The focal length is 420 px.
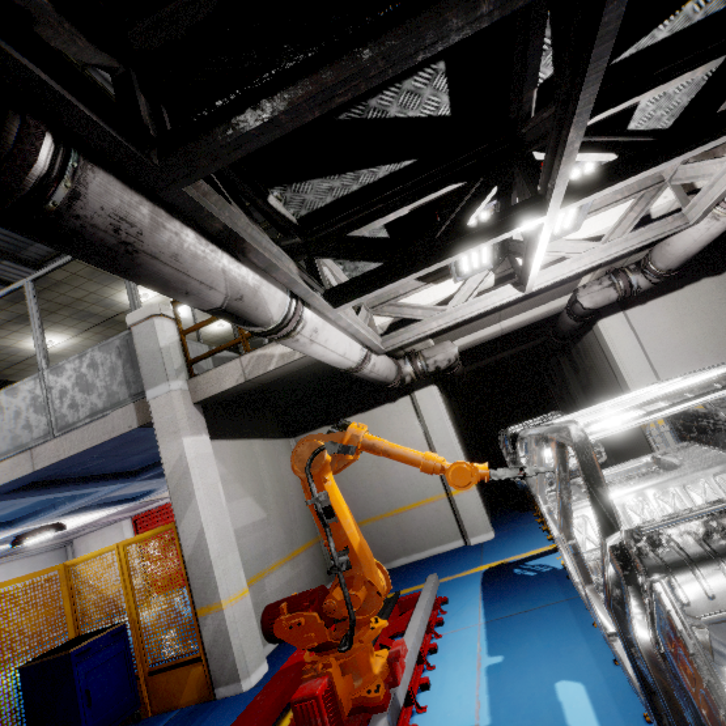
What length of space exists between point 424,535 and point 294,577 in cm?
269

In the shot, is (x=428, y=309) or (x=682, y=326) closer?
(x=428, y=309)

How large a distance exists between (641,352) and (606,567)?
7.51 metres

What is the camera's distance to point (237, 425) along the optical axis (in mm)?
7877

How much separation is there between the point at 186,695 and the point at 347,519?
4260mm

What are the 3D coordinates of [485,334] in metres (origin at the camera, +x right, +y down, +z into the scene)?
(2.61, -0.60, 8.71)

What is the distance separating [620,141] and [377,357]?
3.50m

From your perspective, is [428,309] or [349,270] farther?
[428,309]

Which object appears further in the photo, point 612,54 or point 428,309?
point 428,309

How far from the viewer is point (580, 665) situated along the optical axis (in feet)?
10.6

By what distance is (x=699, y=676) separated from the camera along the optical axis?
1.14 meters

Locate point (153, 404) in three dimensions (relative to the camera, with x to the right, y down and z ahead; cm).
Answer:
(-301, 61, 621)

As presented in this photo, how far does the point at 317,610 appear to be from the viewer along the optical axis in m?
3.29

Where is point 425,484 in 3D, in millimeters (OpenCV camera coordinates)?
(1338, 2558, 8683)

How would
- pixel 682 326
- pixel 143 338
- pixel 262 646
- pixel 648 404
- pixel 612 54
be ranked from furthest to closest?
pixel 682 326, pixel 143 338, pixel 262 646, pixel 612 54, pixel 648 404

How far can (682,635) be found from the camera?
1278mm

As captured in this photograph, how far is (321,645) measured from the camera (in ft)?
10.5

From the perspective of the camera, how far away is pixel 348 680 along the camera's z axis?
3.14 metres

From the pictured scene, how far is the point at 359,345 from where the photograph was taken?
4898 mm

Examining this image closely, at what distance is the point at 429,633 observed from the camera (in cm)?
465

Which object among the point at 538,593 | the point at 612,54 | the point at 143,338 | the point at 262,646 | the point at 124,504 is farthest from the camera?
the point at 124,504

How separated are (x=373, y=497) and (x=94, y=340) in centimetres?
768

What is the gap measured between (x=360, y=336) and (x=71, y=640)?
228 inches
